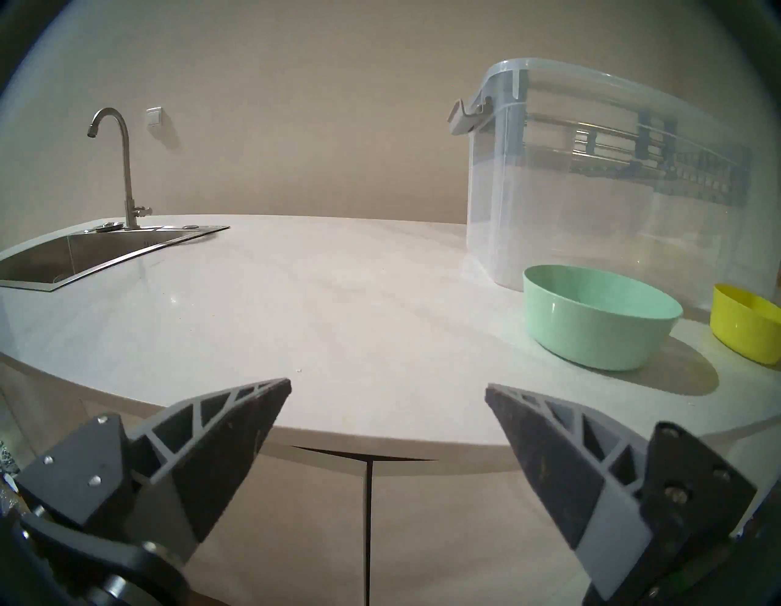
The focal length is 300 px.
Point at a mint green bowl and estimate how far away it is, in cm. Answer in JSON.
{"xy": [598, 318], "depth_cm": 16.6}
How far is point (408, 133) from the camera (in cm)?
104.8
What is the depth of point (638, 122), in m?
0.241
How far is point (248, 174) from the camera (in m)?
1.111
